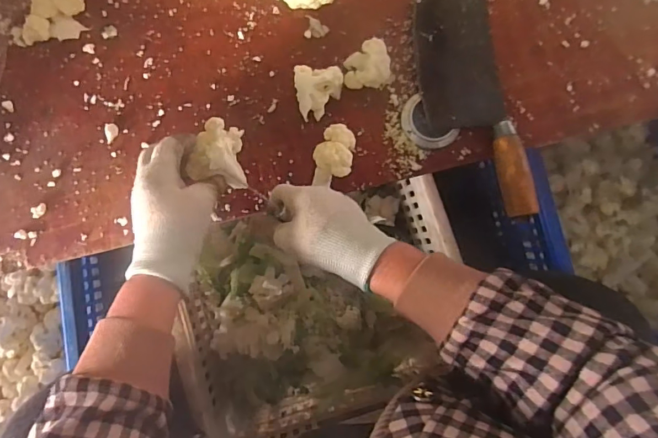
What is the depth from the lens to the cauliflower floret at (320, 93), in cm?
46.0
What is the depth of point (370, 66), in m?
0.455
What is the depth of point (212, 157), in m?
0.422
